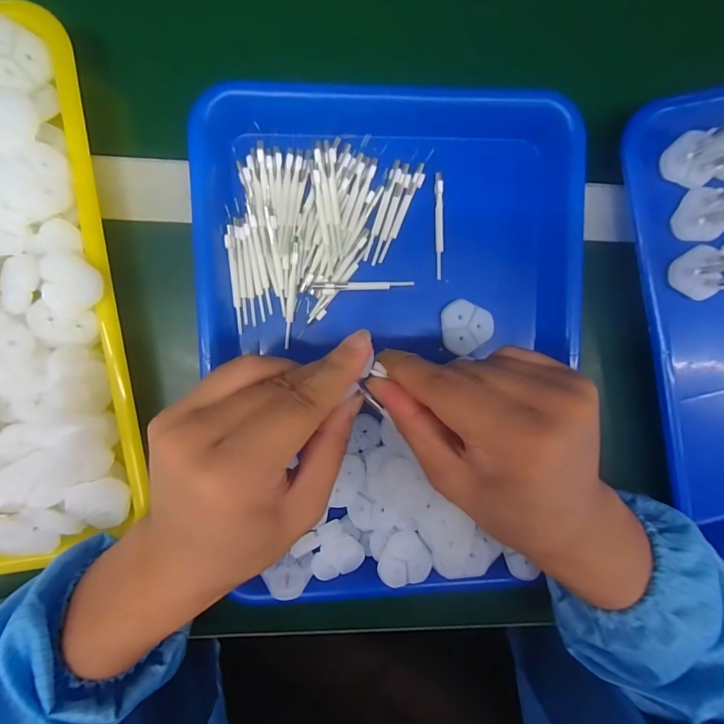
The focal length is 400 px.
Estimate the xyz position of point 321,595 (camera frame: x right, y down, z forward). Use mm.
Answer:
(-27, 156, 266)

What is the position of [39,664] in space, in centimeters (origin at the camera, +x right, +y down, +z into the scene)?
(-15.9, 14.9, 19.7)

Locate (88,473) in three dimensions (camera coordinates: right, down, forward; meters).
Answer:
(-0.169, 0.069, 0.247)

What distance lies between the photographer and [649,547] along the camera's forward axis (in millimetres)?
223

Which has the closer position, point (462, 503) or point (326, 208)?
point (462, 503)

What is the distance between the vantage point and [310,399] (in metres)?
0.17

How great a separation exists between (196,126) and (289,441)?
19.8cm

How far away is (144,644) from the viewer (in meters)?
0.20

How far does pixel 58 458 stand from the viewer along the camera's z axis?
238mm

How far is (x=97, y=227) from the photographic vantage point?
0.24m

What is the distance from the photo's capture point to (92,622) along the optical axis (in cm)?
20.6

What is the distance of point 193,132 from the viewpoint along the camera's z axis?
0.24 metres

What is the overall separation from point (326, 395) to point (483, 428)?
69 mm

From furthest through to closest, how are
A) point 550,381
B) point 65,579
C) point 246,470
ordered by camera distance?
point 65,579 > point 550,381 > point 246,470

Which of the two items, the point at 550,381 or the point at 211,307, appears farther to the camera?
the point at 211,307

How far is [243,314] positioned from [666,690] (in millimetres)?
334

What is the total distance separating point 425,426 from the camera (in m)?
0.20

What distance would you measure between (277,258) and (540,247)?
0.18 m

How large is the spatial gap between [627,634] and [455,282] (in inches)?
9.03

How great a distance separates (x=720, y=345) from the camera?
301 mm

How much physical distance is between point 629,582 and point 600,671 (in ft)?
0.27

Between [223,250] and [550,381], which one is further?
[223,250]

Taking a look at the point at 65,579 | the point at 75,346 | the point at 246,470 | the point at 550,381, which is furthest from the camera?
the point at 75,346
